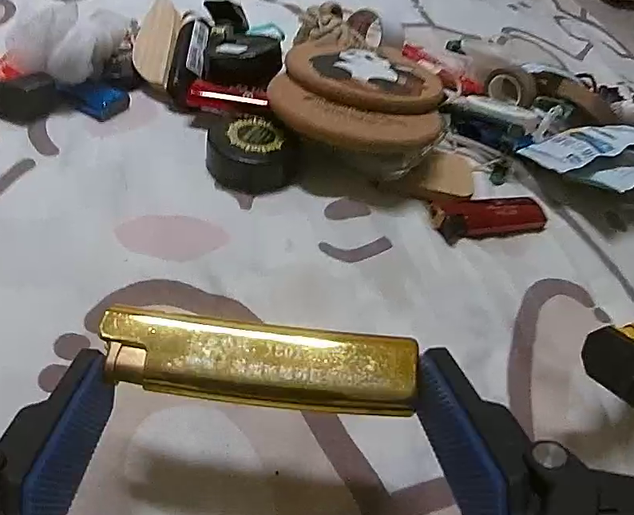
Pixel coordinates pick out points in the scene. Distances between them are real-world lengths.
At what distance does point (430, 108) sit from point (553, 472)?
22.4 cm

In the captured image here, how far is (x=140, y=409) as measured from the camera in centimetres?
15.2

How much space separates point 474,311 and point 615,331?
0.078 metres

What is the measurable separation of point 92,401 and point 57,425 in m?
0.016

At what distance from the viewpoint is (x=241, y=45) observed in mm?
283

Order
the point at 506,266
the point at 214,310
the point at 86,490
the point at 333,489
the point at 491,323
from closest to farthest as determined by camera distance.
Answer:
the point at 86,490 → the point at 333,489 → the point at 214,310 → the point at 491,323 → the point at 506,266

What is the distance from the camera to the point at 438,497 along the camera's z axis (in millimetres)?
152

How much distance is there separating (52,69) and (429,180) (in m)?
0.228

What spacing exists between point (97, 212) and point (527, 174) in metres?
0.271

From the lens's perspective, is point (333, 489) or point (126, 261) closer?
point (333, 489)

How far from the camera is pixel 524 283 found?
23.6 cm

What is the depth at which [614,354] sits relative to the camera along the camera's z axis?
14.2cm

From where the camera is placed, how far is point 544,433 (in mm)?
176

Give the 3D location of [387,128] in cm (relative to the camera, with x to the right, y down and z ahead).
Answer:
(3.6, -6.3, 23.7)

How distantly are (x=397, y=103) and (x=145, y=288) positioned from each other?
0.157m

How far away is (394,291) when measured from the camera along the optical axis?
213mm

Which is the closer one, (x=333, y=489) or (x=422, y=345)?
(x=333, y=489)

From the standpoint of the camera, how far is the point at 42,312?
167mm

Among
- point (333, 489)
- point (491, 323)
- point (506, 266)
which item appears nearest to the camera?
point (333, 489)

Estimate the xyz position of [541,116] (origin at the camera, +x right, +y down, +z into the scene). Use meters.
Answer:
(0.177, -0.105, 0.341)

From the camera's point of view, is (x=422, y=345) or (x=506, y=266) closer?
(x=422, y=345)

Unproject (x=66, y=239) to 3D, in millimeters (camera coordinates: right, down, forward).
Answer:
(-108, -7, 194)

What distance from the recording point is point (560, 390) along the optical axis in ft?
0.632
